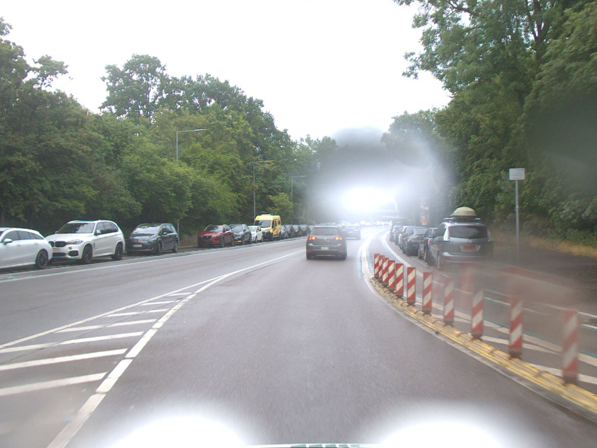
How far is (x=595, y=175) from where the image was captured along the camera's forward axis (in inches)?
758

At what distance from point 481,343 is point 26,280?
45.7 ft

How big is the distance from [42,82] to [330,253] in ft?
57.8

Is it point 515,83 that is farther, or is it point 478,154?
point 478,154

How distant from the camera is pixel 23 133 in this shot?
28.8 metres

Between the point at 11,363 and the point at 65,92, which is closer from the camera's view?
the point at 11,363

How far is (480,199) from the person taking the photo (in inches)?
1648

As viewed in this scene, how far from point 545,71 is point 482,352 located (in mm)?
11042

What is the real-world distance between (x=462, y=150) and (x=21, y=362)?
1802 inches

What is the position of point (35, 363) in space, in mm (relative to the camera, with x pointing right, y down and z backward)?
(-2841, 1442, -6564)

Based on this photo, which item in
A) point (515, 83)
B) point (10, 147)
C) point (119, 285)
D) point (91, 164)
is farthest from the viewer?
point (91, 164)

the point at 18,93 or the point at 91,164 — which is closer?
the point at 18,93

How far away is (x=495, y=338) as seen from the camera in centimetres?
776

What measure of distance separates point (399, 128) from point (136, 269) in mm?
50348

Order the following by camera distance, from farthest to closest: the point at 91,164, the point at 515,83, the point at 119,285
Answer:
the point at 91,164, the point at 515,83, the point at 119,285

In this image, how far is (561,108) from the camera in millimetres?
14821

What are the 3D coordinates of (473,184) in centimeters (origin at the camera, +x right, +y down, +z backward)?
(1197, -257, -4104)

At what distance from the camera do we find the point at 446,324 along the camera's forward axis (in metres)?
8.53

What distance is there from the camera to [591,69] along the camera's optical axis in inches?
508

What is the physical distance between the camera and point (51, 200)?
3513cm

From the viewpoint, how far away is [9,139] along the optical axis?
25380mm

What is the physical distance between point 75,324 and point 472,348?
5.88 m

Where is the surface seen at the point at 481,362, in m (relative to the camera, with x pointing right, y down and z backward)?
(2.27, 1.64, -7.45)
